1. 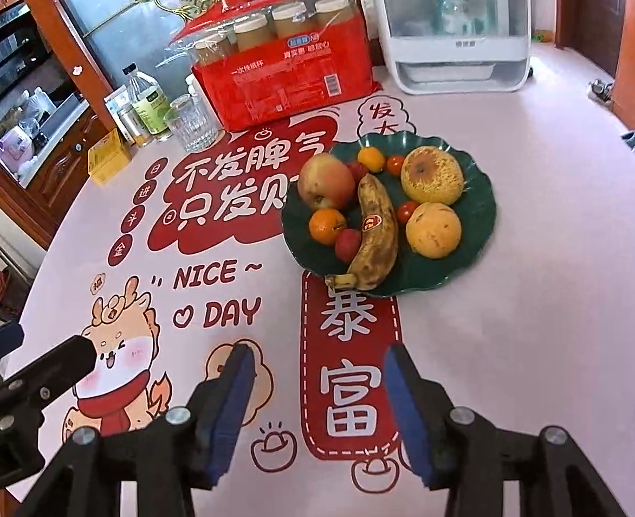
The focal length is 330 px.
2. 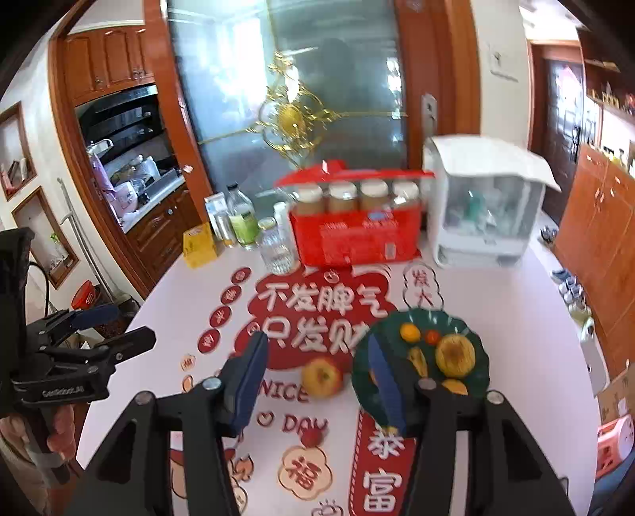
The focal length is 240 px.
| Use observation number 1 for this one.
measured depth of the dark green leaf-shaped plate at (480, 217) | 12.2 inches. |
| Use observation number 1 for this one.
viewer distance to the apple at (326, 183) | 13.6 inches. |
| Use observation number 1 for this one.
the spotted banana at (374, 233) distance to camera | 12.2 inches. |
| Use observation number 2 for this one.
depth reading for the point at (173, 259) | 59.5 inches. |
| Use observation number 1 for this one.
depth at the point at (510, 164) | 14.6 inches. |
